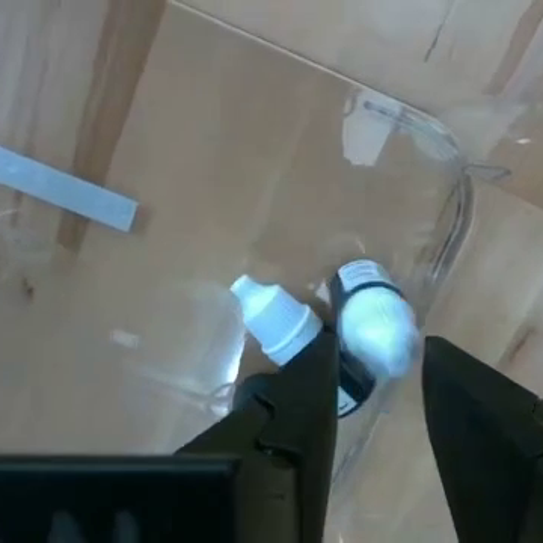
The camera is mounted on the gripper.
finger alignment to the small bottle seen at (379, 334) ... left: 0.2 centimeters, then up: 0.2 centimeters
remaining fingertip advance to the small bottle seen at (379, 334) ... 0.9 centimeters
